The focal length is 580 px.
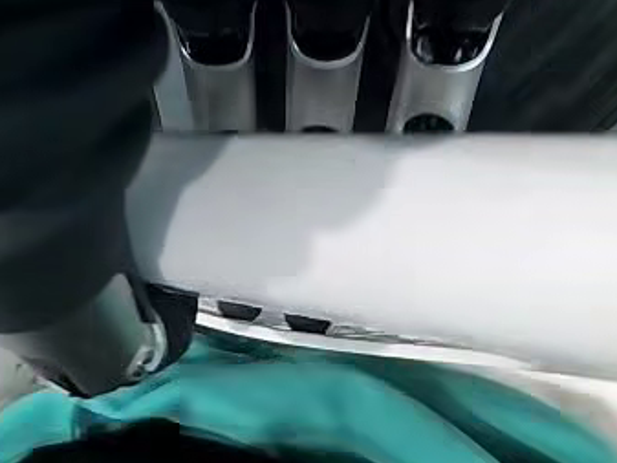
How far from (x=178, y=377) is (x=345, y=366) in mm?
48

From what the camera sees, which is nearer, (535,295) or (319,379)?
(535,295)

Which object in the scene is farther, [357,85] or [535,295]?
[357,85]

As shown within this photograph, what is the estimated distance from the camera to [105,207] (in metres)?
0.075

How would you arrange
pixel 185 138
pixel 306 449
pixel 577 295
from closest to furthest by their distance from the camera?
1. pixel 577 295
2. pixel 185 138
3. pixel 306 449

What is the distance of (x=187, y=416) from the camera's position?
159 mm

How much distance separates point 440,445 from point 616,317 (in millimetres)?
85

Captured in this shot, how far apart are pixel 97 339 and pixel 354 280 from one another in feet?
0.139

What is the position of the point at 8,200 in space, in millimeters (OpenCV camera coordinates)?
(-33, -3, 62)

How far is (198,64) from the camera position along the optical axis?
10.4 cm

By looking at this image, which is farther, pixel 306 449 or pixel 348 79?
pixel 306 449

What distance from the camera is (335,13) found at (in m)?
0.094

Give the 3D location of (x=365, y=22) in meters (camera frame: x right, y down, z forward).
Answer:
(0.009, -0.032, 0.097)

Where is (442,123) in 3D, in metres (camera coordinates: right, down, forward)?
(0.023, -0.019, 0.108)

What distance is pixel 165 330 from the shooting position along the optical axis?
10.4 cm

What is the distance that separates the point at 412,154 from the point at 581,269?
27 millimetres

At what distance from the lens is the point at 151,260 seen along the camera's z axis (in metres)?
0.097

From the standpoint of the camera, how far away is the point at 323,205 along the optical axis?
0.088m

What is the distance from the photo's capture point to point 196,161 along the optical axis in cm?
9.6

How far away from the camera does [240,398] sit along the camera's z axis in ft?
0.519

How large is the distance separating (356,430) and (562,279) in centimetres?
9.1

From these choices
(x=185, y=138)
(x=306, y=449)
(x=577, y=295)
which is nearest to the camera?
(x=577, y=295)
